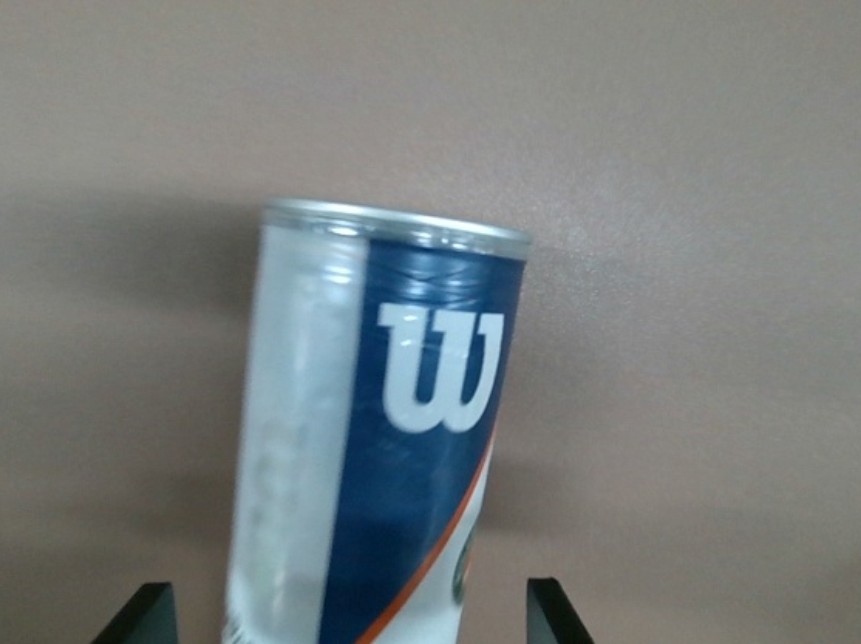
* **the can seen at column 388, row 464 depth value:** 0.137 m
* **pre-approach fingertip alignment for the can seen at column 388, row 464:** 0.010 m to the right / 0.042 m up
